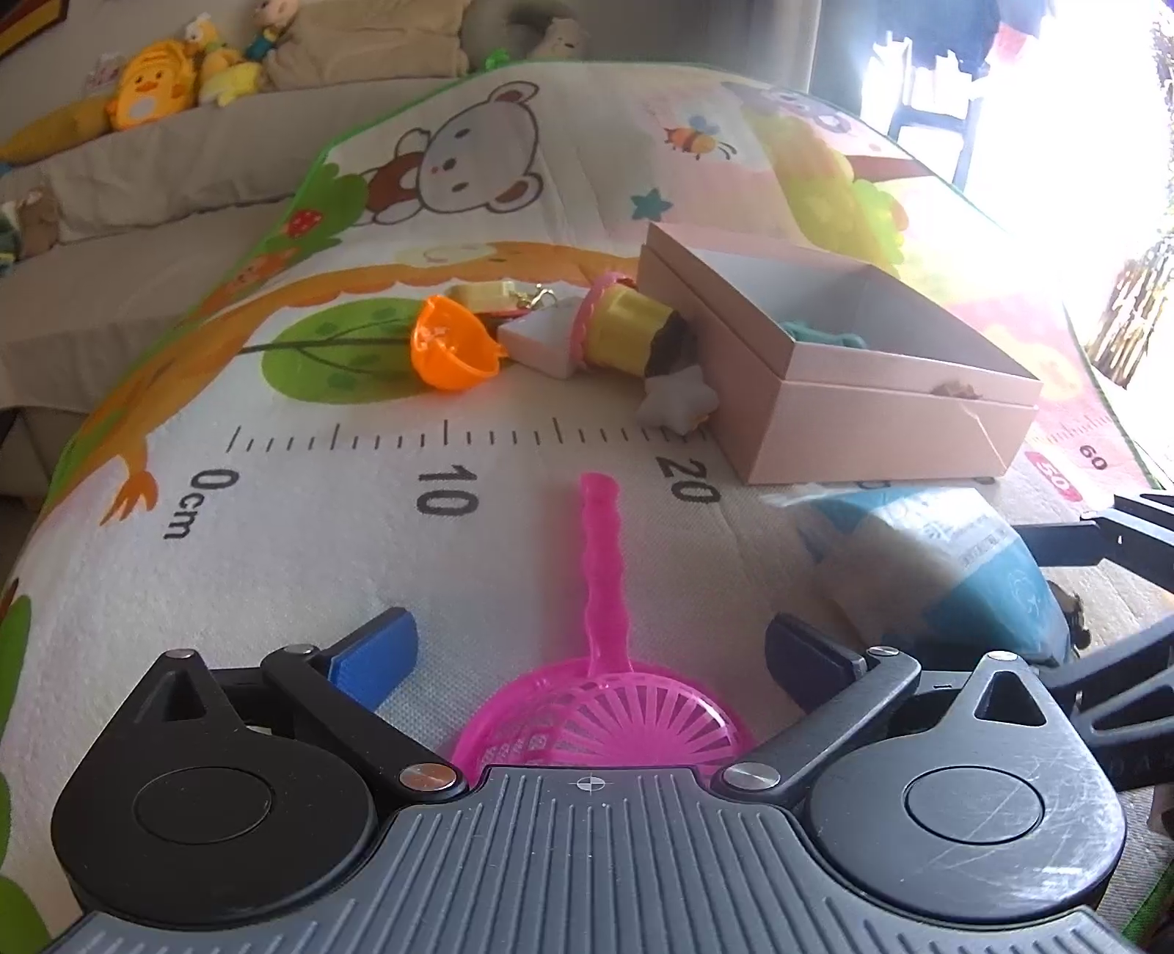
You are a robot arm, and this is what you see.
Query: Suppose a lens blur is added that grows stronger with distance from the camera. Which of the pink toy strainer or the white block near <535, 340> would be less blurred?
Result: The pink toy strainer
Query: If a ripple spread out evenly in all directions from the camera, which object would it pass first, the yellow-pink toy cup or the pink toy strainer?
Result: The pink toy strainer
